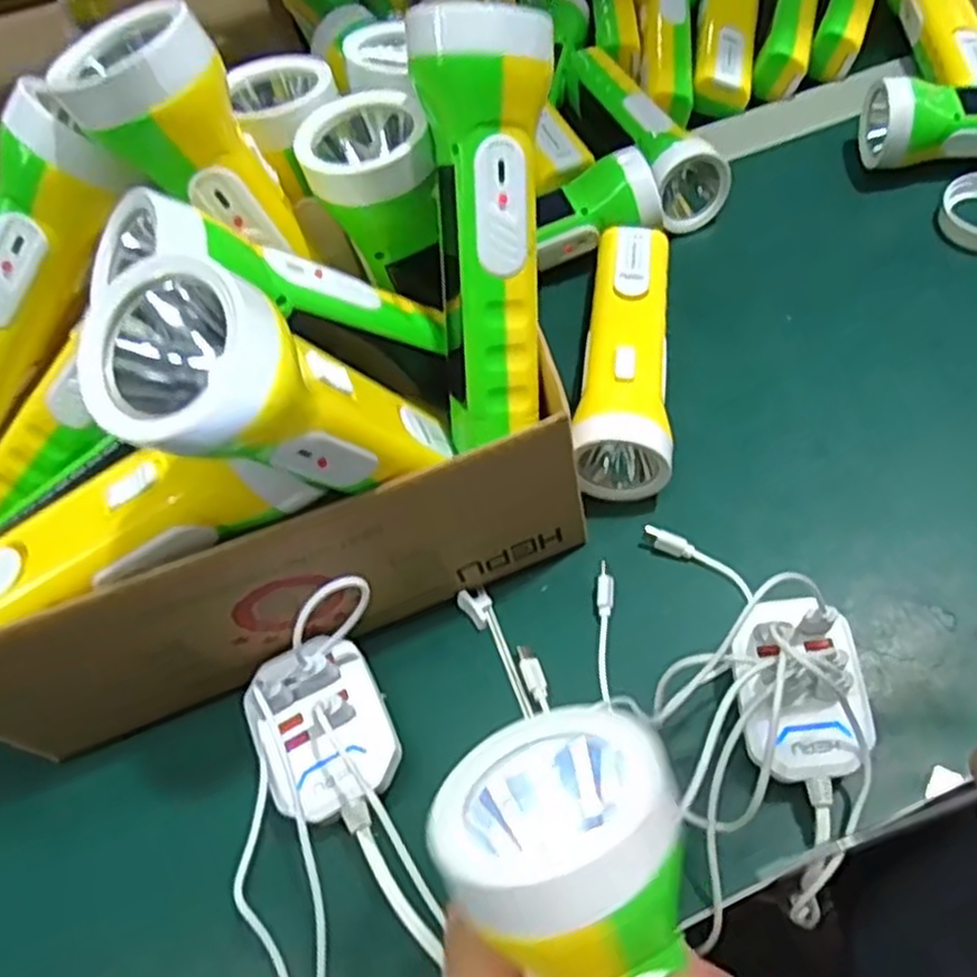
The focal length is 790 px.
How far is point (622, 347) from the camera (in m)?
0.409
